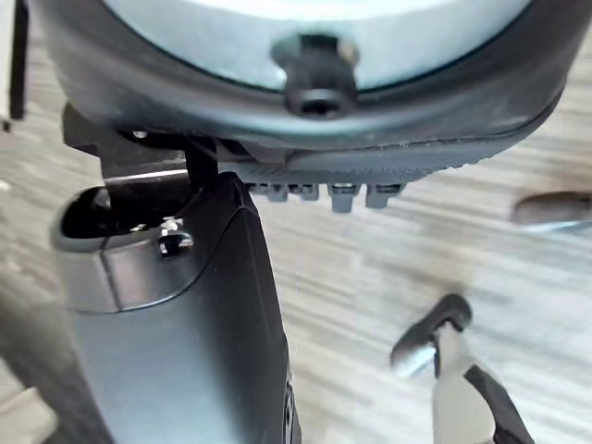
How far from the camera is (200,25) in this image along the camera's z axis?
4.2 cm

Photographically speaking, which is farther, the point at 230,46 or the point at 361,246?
the point at 361,246

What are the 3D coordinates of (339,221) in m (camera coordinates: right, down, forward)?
(0.085, -0.010, 0.643)

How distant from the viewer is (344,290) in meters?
0.680

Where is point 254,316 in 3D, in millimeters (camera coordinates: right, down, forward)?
(-11, 21, 65)

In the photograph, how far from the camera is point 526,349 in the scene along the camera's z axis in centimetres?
56.2

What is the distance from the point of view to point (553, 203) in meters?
0.483

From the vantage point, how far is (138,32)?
4.3 cm

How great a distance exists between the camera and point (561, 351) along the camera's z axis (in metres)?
0.539

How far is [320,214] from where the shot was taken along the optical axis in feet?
2.156

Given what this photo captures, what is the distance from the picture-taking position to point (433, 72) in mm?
47

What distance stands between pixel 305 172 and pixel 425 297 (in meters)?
0.622

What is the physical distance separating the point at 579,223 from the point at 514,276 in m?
0.139

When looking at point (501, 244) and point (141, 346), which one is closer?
point (141, 346)

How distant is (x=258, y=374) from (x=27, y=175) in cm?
142.4

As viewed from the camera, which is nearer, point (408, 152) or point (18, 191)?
point (408, 152)

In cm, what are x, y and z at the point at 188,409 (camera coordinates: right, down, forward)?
(-2.3, 3.7, 5.6)

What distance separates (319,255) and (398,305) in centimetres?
21.3

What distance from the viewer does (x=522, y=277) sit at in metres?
0.541

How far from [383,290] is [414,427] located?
1.205ft

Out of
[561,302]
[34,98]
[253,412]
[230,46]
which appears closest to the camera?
[230,46]

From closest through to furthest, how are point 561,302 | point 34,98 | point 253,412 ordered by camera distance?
point 253,412 → point 561,302 → point 34,98

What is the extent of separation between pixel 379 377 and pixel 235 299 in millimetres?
765
